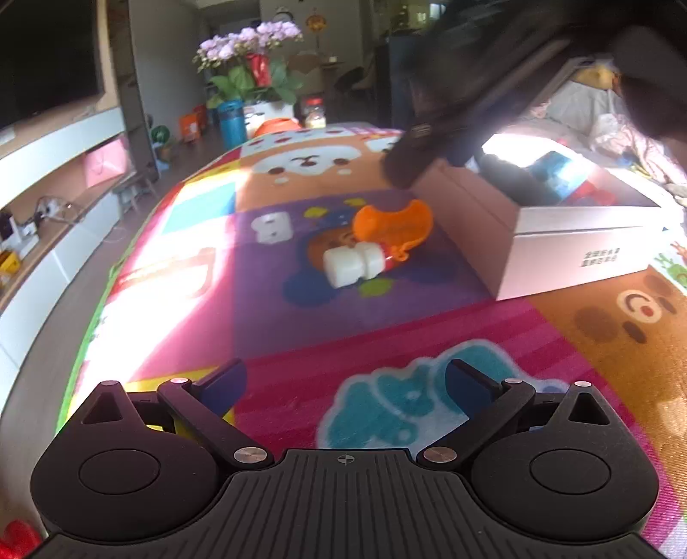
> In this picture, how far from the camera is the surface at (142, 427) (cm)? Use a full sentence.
The depth of the surface at (142, 427) is 6.3 cm.
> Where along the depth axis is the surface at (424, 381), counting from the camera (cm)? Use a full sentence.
The surface at (424, 381) lies at roughly 15.8 cm from the camera.
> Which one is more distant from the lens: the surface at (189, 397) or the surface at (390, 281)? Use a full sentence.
Between the surface at (189, 397) and the surface at (390, 281), the more distant from the lens is the surface at (390, 281).
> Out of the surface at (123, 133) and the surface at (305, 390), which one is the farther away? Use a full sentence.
Given the surface at (123, 133) and the surface at (305, 390), the farther one from the lens is the surface at (123, 133).
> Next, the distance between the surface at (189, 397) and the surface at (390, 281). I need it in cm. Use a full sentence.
A straight line from the surface at (189, 397) to the surface at (390, 281) would be 16.6 cm long.
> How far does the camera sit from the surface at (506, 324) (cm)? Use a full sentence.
From the look of it, the surface at (506, 324) is 18.3 cm from the camera.
